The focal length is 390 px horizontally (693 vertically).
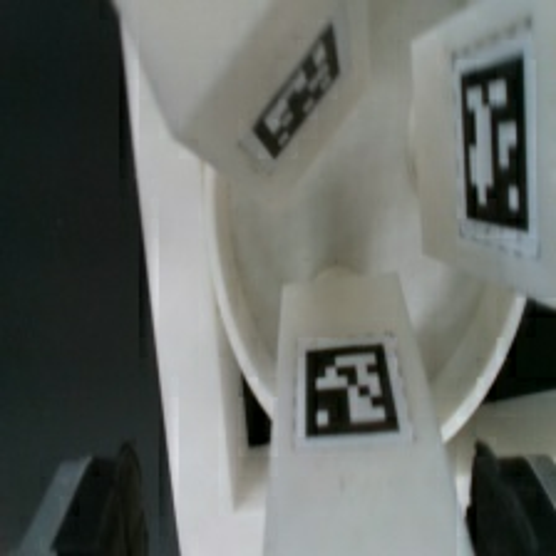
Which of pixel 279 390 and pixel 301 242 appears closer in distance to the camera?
pixel 279 390

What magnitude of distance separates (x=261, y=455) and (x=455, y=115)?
9.5 cm

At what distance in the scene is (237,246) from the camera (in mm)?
139

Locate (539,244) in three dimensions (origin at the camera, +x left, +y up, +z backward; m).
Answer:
(-0.048, 0.003, -0.074)

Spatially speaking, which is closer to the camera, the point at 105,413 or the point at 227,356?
the point at 227,356

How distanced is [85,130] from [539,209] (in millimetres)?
150

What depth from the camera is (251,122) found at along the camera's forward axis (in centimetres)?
7.5

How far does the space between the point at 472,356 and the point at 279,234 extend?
68 mm

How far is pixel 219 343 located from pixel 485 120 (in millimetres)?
83

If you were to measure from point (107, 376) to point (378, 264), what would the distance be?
4.38 inches

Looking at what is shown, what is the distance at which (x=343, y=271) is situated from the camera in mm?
136

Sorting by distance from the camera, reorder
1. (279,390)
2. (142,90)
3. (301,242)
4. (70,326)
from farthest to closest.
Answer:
(70,326), (301,242), (142,90), (279,390)

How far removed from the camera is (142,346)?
0.523ft

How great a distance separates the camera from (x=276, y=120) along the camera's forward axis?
0.083 m

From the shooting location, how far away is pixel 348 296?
11.4 centimetres

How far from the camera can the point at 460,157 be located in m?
0.095

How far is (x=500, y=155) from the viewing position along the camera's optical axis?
82 millimetres

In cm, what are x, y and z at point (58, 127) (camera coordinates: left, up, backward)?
(8.7, 3.2, -15.4)

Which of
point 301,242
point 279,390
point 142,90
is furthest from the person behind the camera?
point 301,242

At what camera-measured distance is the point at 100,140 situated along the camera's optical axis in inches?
6.01

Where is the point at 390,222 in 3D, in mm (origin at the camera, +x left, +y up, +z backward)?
(-38, 10, -137)

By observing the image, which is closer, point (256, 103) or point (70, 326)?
point (256, 103)

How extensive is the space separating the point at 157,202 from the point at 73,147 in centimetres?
5.6
